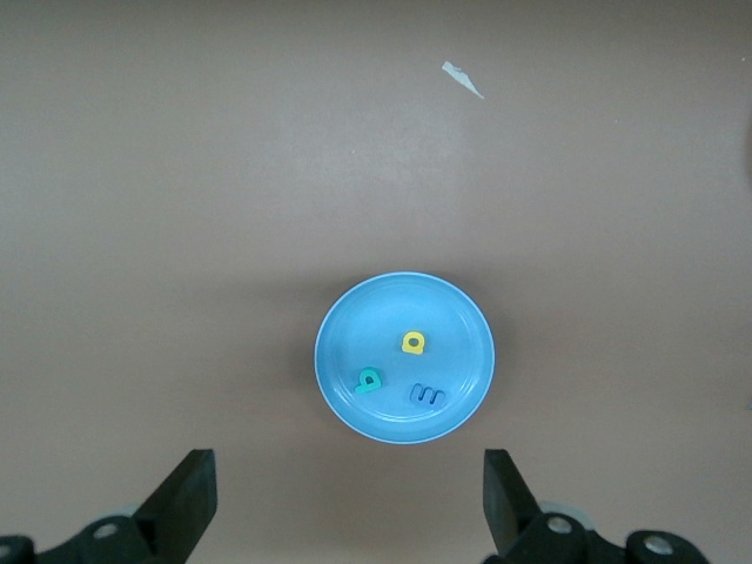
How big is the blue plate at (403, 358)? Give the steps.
Actual size: about 19.6 cm
Edge pixels: (315, 358), (494, 358)
Size in pixels = 494 - 315 = 179 px
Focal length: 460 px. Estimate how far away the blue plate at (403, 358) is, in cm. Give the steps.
Depth = focal length * actual size / size in pixels = 460 * 19.6 / 179 = 50.4 cm
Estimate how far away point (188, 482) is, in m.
0.129
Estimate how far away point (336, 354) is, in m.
0.515
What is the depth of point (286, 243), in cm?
50.3
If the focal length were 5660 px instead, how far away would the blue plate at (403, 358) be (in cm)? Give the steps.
Depth = focal length * actual size / size in pixels = 5660 * 19.6 / 179 = 619.8 cm
